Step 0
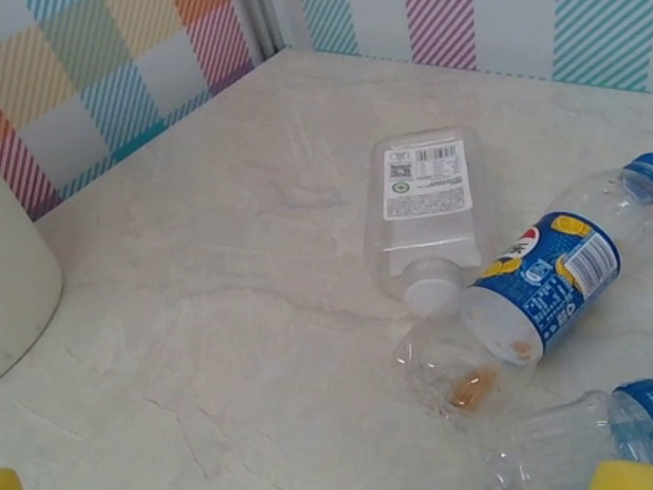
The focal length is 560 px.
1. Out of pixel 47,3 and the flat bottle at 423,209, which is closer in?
flat bottle at 423,209
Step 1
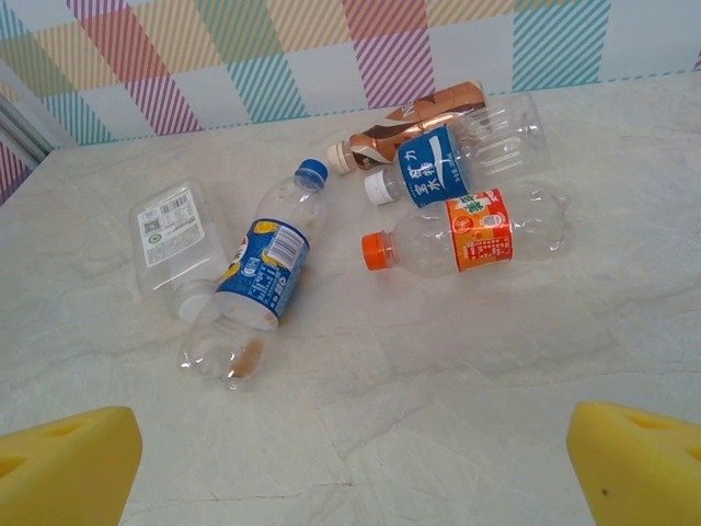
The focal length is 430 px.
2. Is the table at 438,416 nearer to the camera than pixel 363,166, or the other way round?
table at 438,416
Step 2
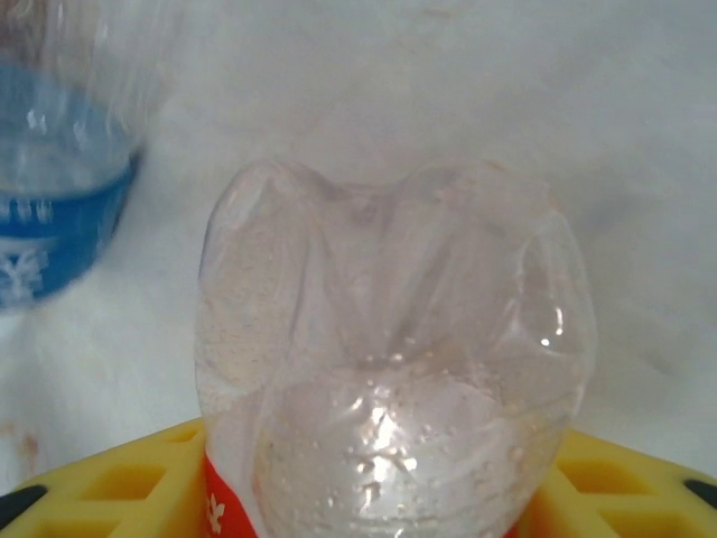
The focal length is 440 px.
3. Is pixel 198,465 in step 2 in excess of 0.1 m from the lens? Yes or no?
no
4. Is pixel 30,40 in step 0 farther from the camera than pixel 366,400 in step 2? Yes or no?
yes
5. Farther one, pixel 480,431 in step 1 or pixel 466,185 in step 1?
pixel 466,185 in step 1
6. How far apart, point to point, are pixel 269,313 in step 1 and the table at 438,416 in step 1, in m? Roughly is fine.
0.15
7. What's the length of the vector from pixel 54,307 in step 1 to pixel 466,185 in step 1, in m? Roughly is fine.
0.45
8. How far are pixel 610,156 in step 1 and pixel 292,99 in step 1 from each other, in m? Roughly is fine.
0.38
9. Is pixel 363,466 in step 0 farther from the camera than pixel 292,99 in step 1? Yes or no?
no
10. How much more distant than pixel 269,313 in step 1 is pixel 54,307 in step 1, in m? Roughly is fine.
0.13
